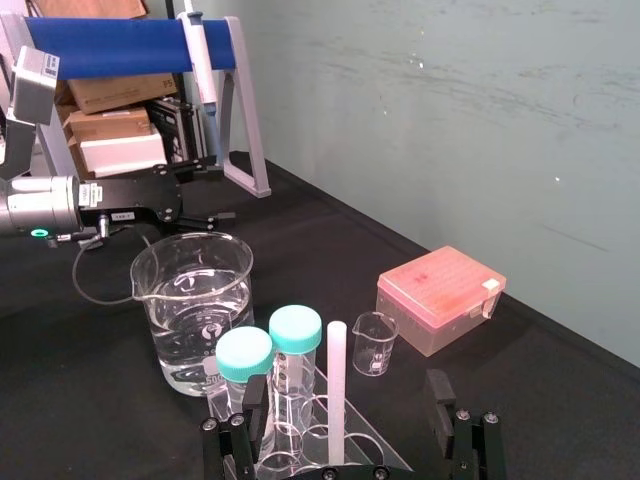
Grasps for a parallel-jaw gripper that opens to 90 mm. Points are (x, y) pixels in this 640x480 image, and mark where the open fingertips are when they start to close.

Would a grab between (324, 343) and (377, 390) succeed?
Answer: No

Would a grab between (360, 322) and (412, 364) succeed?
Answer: Yes

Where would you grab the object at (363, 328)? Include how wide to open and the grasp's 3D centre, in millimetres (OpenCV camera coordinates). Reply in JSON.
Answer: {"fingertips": [[340, 342], [405, 354]], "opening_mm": 62, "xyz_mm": [46, 97, 375]}

